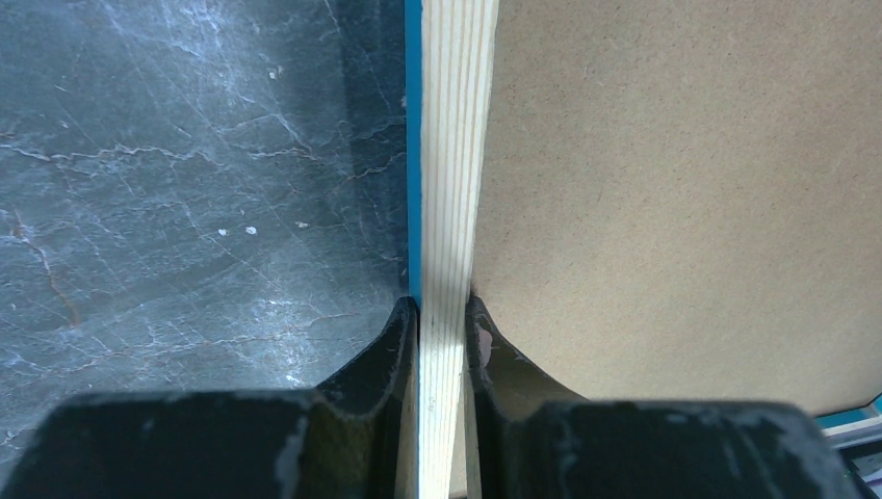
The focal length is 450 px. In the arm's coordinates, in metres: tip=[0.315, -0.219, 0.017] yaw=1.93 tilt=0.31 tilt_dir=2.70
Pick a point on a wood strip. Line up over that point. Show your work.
Wood strip: at (458, 21)
Going straight down, the gripper lands at: (440, 299)
Error right in the image ≈ 0.003 m
Error up in the image ≈ 0.088 m
Image right, in the arm's axes = (cos(yaw), sin(yaw)) = (cos(1.93), sin(1.93)) = (-0.352, 0.936)
Image up, in the arm's axes = (-sin(yaw), cos(yaw)) = (-0.936, -0.352)
Move = error right × image right + error up × image up = 0.003 × (-0.352, 0.936) + 0.088 × (-0.936, -0.352) = (-0.083, -0.028) m
New position = tip + move = (0.315, -0.219) + (-0.083, -0.028) = (0.232, -0.247) m
Length of the move = √((-0.083)² + (-0.028)²) = 0.088 m
Lined up before moving (within 0.02 m)? 0.088 ≥ 0.02, so no
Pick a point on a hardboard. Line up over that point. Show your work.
Hardboard: at (678, 278)
Going straight down, the gripper lands at: (440, 299)
Error right in the image ≈ 0.089 m
Error up in the image ≈ -0.005 m, after correcting for the viewing angle (in raw pixels, the point is above the landing spot)
Image right, in the arm's axes = (cos(yaw), sin(yaw)) = (cos(1.93), sin(1.93)) = (-0.352, 0.936)
Image up, in the arm's axes = (-sin(yaw), cos(yaw)) = (-0.936, -0.352)
Move = error right × image right + error up × image up = 0.089 × (-0.352, 0.936) + (-0.005) × (-0.936, -0.352) = (-0.027, 0.085) m
New position = tip + move = (0.315, -0.219) + (-0.027, 0.085) = (0.288, -0.134) m
Length of the move = √((-0.027)² + 0.085²) = 0.089 m
Lined up before moving (within 0.02 m)? 0.089 ≥ 0.02, so no
